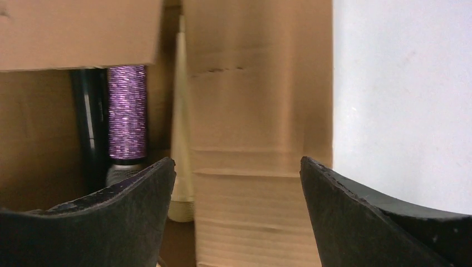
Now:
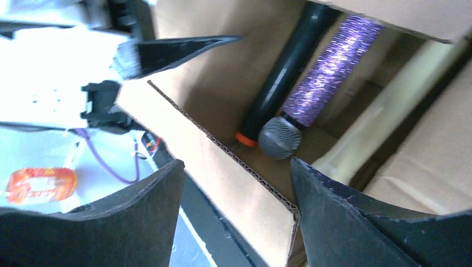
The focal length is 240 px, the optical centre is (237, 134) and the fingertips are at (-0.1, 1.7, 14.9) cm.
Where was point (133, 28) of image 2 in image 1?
out of view
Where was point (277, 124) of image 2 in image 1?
[115, 172]
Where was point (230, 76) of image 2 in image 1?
[35, 160]
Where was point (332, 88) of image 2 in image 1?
[140, 113]
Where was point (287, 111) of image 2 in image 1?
[116, 156]
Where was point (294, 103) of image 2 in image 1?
[117, 147]
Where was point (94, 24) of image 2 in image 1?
out of view
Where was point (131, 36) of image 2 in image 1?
out of view
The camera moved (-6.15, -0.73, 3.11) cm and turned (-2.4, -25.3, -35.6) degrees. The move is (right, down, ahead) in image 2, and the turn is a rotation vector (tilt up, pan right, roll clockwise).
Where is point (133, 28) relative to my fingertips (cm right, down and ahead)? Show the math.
Match in image 1: out of view, so can't triangulate
Depth by eye ≈ 18.2 cm
Right of the camera ≈ -8.0 cm
Down from the camera ≈ -8.2 cm
Offset = (right, down, depth) - fingertips = (-8.0, -8.2, 18.2) - (-0.1, 1.7, 14.9) = (-7.9, -9.9, 3.3) cm
Between the fingers? no
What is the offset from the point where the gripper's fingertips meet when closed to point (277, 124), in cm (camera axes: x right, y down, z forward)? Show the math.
Match in image 1: (115, 172)
Lens distortion: small
Corrected for the turn = (115, 172) rotated by (2.4, 25.3, 35.6) degrees = (228, 119)
Parallax in x = 228 - 277 = -49 px
Pixels from centre = 228 - 237 = -9 px
Depth = (focal length × move right - pixels from centre × move ahead) / parallax = (240 × (-6.15) - (-9) × 3.11) / (-49) = (-1476 - (-27.99)) / (-49) = -1448.01 / (-49) = 29.6 cm
Right of the camera = (x - centre x) × depth / focal length = (277 - 237) × 29.6 / 240 = 4.9 cm
Down from the camera = (y - centre y) × depth / focal length = (124 - 134) × 29.6 / 240 = -1.2 cm
Offset = (right, down, depth) - fingertips = (4.9, -1.2, 29.6) - (-0.1, 1.7, 14.9) = (5.0, -2.9, 14.7) cm
Between the fingers? no
